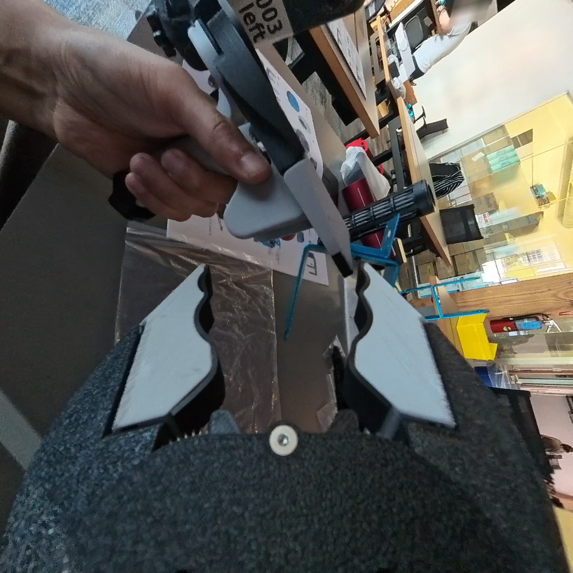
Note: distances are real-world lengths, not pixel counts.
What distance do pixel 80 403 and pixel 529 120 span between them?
19.677 feet

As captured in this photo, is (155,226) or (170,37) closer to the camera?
(170,37)

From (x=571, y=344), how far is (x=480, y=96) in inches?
174.83

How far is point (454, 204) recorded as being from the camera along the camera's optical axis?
13.389 feet

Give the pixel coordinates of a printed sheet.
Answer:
[297, 124]

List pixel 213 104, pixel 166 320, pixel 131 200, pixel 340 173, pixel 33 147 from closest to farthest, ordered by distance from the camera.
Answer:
pixel 166 320 < pixel 213 104 < pixel 131 200 < pixel 33 147 < pixel 340 173

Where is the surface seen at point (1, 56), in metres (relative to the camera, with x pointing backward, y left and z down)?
(-0.123, 0.146, -0.118)

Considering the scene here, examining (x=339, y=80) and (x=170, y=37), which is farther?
(x=339, y=80)

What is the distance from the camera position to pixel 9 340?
0.146m

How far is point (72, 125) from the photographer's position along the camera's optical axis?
14.1 cm

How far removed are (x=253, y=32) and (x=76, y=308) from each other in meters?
0.220

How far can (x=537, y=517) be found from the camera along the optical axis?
0.145ft

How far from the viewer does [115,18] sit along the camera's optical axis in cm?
103.0

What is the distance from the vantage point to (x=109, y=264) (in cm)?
19.4

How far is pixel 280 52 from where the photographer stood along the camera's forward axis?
0.987 metres

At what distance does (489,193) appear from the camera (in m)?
3.872

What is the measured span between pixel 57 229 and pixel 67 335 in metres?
0.077

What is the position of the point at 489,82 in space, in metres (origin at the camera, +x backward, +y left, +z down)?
(-4.347, -3.672, -3.683)
